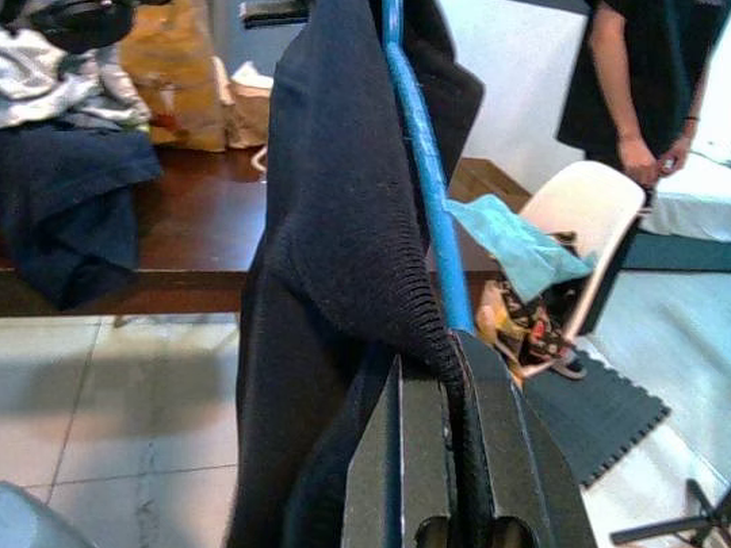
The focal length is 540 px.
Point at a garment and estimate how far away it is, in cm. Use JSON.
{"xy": [56, 177], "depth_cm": 58.3}
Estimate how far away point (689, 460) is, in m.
1.367
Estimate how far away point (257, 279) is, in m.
0.142
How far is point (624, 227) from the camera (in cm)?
98.9
